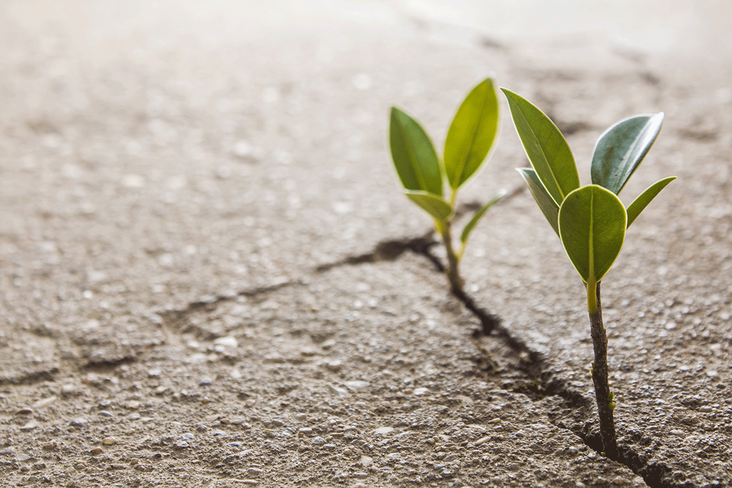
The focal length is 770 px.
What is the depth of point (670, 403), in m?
0.289
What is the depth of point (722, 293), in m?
0.344
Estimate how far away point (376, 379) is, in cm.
31.8
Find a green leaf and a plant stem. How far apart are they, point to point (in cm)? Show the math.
Green leaf: pixel (544, 148), depth ≈ 24.7 cm
Plant stem: pixel (601, 377), depth ≈ 25.7 cm
Offset in the image plane ≈ 7.8 cm
Depth offset = 25.7 − 24.7 = 1.0 cm
Distance = √(offset in the image plane² + depth offset²) = √(7.8² + 1.0²) = 7.9 cm
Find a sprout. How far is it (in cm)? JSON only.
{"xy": [589, 214], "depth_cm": 22.9}
